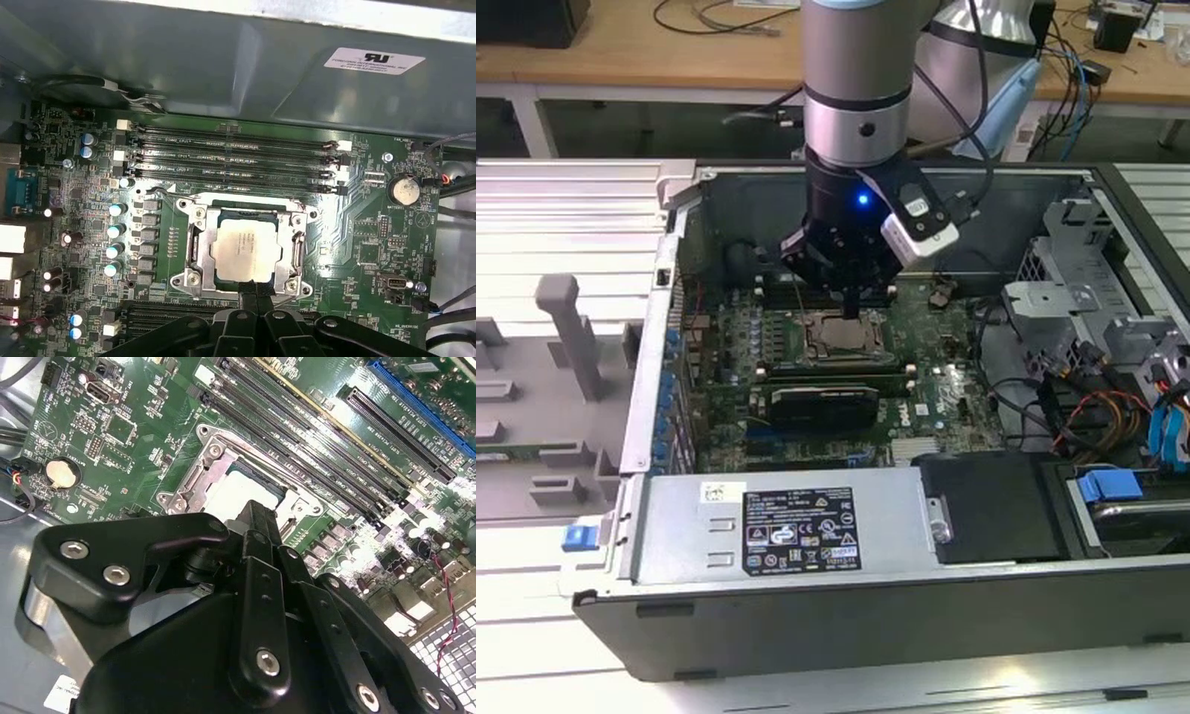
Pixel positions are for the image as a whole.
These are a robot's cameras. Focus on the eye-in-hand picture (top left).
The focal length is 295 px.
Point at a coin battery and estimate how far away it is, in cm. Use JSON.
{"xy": [406, 191], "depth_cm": 21.5}
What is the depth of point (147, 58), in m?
0.128
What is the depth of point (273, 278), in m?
0.210
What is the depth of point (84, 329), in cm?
20.7
